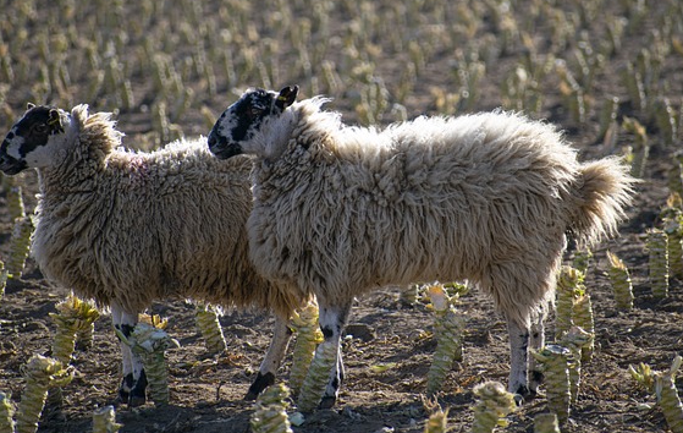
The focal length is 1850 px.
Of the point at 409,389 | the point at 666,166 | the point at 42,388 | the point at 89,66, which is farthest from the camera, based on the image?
the point at 89,66

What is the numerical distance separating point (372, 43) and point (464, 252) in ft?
93.7

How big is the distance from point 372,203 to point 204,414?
6.53ft

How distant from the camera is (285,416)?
10.3 meters

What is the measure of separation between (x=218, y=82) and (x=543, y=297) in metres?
22.4

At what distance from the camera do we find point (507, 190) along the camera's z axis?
13633 mm

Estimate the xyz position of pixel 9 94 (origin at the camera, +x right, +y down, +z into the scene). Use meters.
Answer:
(-6.10, -2.23, 33.93)

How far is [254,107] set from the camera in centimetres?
1443

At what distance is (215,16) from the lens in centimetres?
4757

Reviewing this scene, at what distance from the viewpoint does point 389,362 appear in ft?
50.8

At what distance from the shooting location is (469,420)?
41.3ft

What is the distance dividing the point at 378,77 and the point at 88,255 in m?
19.9

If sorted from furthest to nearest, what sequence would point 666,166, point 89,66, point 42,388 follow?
point 89,66
point 666,166
point 42,388

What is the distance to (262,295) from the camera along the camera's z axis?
49.1ft

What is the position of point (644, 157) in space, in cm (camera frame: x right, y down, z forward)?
(380, -74, 2320)

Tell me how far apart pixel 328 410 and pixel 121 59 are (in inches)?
1017

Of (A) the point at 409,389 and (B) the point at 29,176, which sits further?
(B) the point at 29,176

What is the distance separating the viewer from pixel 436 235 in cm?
1350

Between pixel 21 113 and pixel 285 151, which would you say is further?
pixel 21 113

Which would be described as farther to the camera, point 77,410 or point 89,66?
point 89,66

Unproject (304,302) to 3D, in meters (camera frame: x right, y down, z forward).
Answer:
(-0.29, 0.68, 14.59)

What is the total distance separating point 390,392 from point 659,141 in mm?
13599

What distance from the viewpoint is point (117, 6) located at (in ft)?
147
